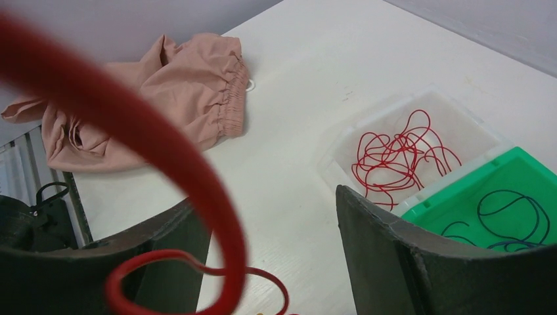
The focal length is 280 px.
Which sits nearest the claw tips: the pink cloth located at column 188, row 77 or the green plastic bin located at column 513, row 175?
The green plastic bin.
